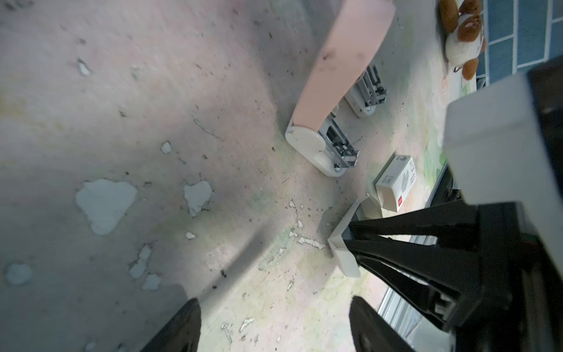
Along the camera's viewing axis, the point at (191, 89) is 9.4 cm out.
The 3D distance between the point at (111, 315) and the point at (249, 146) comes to 9.6 cm.
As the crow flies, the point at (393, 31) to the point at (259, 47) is 17.6 cm.
